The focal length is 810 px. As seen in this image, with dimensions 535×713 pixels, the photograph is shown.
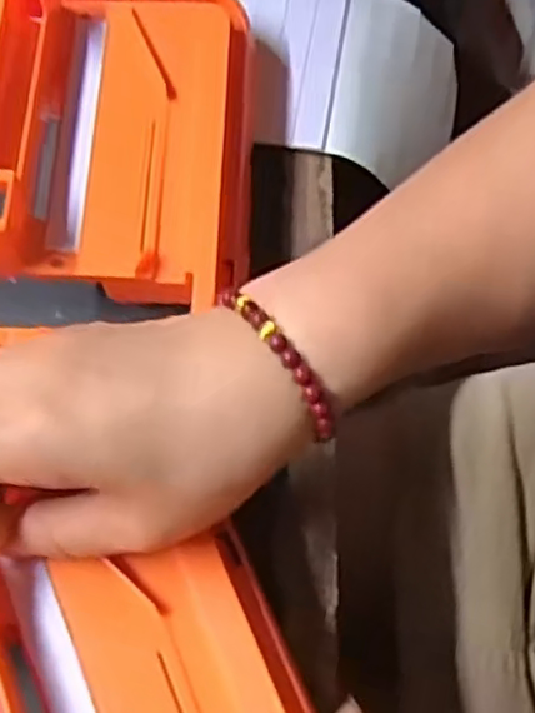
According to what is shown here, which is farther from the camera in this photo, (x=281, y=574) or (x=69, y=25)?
(x=69, y=25)

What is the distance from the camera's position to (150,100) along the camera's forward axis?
14.55 inches

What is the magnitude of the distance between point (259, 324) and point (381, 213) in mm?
65

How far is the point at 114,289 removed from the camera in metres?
0.34

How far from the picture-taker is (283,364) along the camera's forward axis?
0.24 m

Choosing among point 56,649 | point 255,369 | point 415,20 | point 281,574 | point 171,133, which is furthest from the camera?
point 415,20

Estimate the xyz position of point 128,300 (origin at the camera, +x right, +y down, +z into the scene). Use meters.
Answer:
(-0.059, -0.023, 0.343)

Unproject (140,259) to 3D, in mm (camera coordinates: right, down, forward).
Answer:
(-52, -38, 331)

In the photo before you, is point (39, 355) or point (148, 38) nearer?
point (39, 355)

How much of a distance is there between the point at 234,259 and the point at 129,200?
5.1 cm

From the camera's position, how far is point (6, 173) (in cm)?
31.8

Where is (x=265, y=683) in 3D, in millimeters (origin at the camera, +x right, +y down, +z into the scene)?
(-1, 106, 251)

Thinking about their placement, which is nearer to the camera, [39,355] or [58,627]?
[39,355]

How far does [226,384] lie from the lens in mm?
233

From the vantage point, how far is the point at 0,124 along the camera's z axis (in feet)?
1.06

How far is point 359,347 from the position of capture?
0.790 ft

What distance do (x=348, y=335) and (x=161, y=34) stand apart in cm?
21.3

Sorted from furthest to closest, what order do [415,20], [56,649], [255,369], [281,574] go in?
[415,20]
[281,574]
[56,649]
[255,369]

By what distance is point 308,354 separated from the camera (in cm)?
24.0

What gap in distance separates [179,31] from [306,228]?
0.343ft

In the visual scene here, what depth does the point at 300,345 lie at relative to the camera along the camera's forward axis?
0.24 metres

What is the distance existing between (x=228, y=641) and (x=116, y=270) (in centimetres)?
15.4

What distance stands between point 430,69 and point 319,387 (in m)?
0.31
